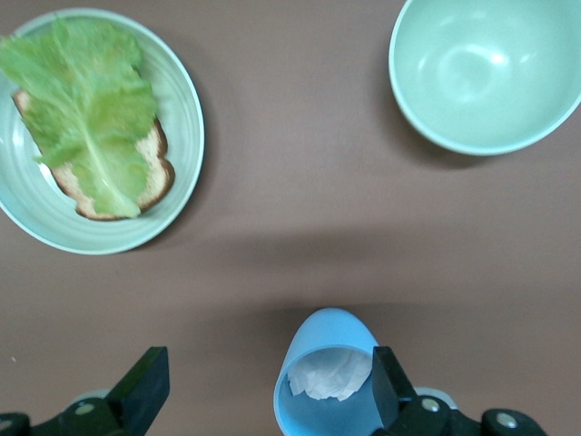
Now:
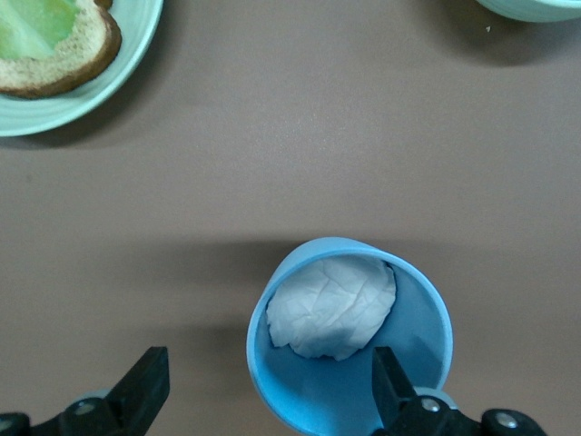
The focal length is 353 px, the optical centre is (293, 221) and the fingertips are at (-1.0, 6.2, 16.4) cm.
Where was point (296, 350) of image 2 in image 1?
[309, 394]
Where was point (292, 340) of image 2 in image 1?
[307, 387]
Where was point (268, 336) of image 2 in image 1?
[288, 388]
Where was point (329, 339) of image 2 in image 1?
[333, 385]
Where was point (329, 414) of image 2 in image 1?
out of view
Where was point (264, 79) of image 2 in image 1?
[276, 191]
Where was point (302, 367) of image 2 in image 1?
[314, 406]
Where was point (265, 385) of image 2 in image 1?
[285, 423]
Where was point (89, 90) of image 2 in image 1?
[155, 211]
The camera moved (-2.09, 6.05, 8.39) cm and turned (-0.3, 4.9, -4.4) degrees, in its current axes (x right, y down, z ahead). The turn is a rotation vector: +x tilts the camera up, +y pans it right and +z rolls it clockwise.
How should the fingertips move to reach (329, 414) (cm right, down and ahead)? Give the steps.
Same point in image 1: out of view, so can't triangulate
Depth ~ 15.6 cm
Right of the camera = (x - centre x) * depth / focal length = (329 - 293) * 15.6 / 353 = 1.6 cm
Down from the camera = (y - centre y) * depth / focal length = (414 - 221) * 15.6 / 353 = 8.5 cm
Offset = (right, down, depth) - fingertips = (1.6, 8.5, 15.6) - (-1.0, 6.2, 16.4) = (2.6, 2.3, -0.8) cm
Between the fingers? no
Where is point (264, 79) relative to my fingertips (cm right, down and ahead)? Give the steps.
Same point in image 1: (276, 191)
Lens distortion: small
Without the rotation = (276, 191) rotated by (0.3, -4.9, 4.4) degrees = (248, 187)
Parallax in y = 187 - 79 = 108 px
Pixels from centre = 187 - 221 = -34 px
Depth = (focal length * move down - pixels from centre * move ahead) / parallax = (353 * 6.05 - (-34) * 8.39) / 108 = (2135.65 - (-285.26)) / 108 = 2420.91 / 108 = 22.4 cm
Right of the camera = (x - centre x) * depth / focal length = (264 - 293) * 22.4 / 353 = -1.8 cm
Down from the camera = (y - centre y) * depth / focal length = (79 - 221) * 22.4 / 353 = -9.0 cm
Offset = (right, down, depth) - fingertips = (-1.8, -9.0, 22.4) - (-1.0, 6.2, 16.4) = (-0.8, -15.2, 6.0) cm
Between the fingers? no
